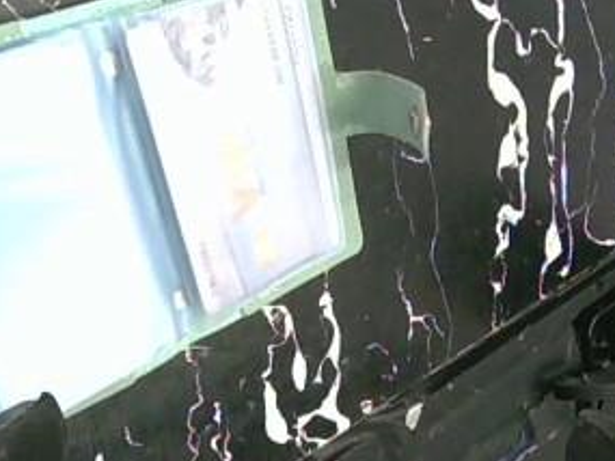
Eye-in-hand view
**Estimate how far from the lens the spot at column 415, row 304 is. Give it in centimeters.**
It's roughly 34.0 centimeters from the lens.

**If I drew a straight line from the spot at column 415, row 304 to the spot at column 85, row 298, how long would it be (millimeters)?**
Close to 152 millimeters.

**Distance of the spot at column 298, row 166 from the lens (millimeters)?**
274 millimeters, roughly.

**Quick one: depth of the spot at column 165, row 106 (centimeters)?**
23.7 centimeters.

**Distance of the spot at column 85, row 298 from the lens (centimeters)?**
The spot at column 85, row 298 sits about 22.8 centimeters away.

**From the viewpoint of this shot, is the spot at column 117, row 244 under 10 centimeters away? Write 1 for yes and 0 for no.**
0

